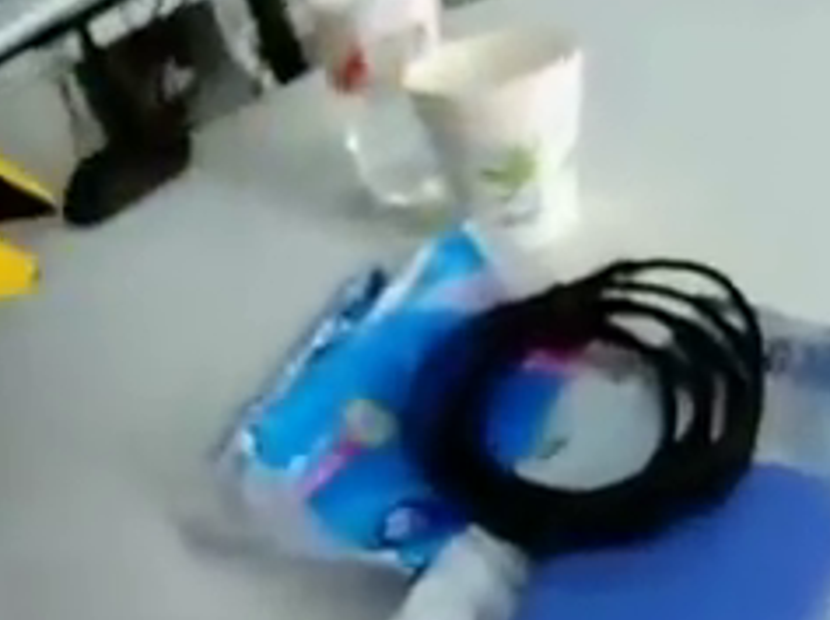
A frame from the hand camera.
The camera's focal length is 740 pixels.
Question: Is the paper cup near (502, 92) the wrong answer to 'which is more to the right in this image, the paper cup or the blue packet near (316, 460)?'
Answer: no

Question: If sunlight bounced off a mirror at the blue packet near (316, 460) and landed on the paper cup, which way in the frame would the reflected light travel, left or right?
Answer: right

